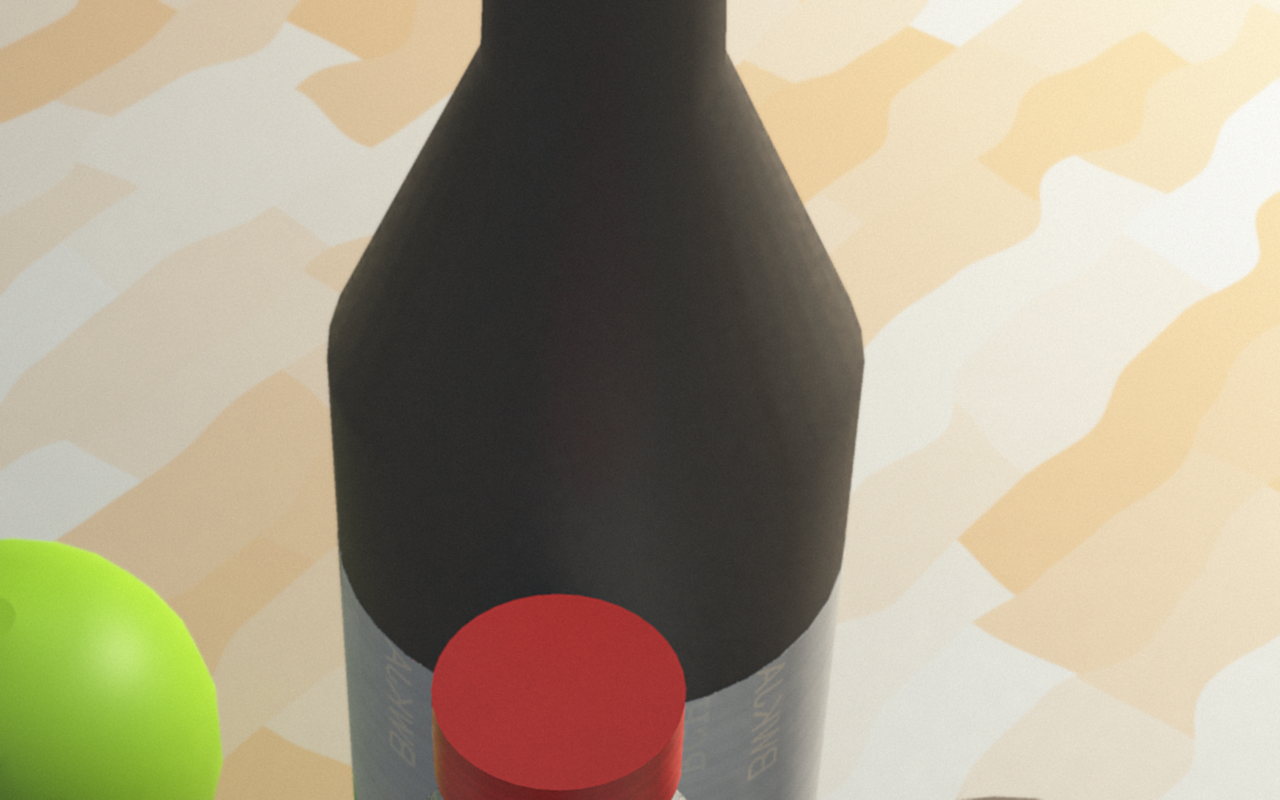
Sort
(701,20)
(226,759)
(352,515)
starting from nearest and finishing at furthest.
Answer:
(701,20)
(352,515)
(226,759)

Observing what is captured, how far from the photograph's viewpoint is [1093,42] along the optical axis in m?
0.78

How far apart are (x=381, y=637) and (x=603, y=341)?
0.07m

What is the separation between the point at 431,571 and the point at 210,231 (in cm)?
32.3

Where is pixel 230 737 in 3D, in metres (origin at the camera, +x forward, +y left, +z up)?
(0.608, 0.083, -0.069)

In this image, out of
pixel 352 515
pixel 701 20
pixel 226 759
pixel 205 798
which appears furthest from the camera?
pixel 226 759

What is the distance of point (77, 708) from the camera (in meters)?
0.53

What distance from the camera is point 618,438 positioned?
0.39m

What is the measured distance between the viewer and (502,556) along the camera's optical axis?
40.1cm

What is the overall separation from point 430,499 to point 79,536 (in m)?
0.26

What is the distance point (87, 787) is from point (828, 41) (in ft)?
1.09

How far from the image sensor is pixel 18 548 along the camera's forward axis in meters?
0.55

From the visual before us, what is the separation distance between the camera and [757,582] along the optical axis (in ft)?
1.35

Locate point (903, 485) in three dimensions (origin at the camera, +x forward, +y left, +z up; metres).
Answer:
(0.664, -0.058, -0.019)

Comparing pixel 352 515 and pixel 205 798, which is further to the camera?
pixel 205 798

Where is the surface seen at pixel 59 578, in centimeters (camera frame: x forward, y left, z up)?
(54.3, 10.5, -3.2)

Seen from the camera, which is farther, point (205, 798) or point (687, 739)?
point (205, 798)

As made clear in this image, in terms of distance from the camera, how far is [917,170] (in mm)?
742

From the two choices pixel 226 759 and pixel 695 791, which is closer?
pixel 695 791

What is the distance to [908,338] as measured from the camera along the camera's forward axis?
2.290ft

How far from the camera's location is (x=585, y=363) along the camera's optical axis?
1.269ft

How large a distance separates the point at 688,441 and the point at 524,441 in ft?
0.07

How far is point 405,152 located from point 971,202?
0.14 metres
